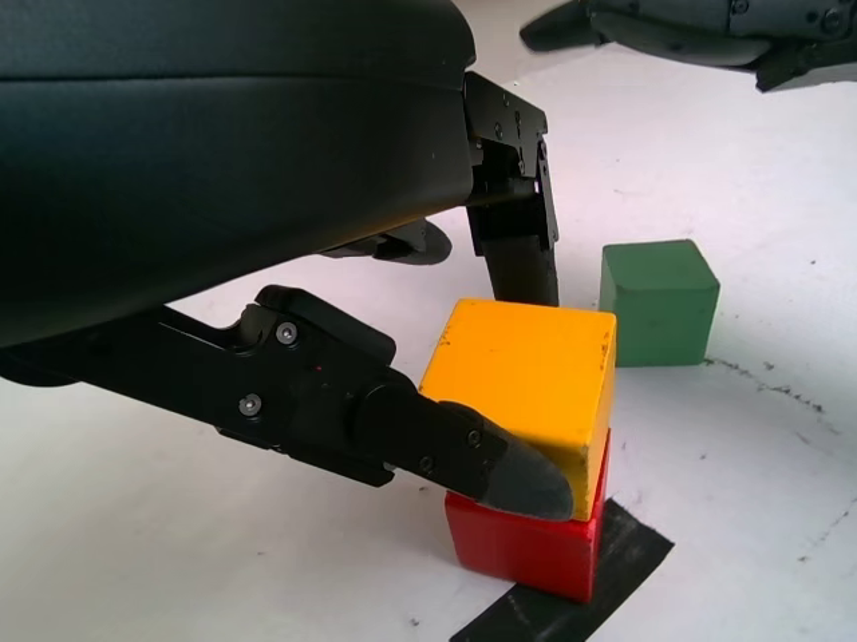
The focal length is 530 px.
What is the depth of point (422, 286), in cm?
33.4
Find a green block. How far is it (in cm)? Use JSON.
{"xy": [659, 286], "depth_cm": 23.2}
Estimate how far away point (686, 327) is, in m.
0.242
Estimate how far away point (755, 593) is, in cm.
17.8
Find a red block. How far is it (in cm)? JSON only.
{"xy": [549, 555], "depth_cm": 16.3}
